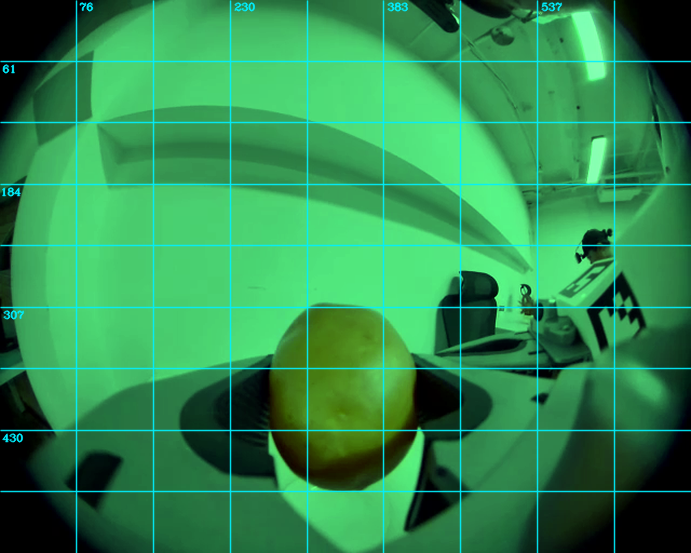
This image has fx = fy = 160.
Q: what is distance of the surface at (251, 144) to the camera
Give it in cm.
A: ~37.3 centimetres.
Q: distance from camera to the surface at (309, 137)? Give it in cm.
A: ~37.1 centimetres.
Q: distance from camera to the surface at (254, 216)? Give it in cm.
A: ~40.8 centimetres.
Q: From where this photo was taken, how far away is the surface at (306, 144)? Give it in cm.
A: ~39.9 centimetres.
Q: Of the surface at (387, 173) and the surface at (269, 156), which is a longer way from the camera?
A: The surface at (387, 173).
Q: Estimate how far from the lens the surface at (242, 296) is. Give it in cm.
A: ~40.2 centimetres.
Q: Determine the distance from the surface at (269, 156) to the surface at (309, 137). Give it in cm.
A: ~14.1 centimetres.
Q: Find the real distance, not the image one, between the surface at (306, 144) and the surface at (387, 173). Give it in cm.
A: ~30.2 centimetres.
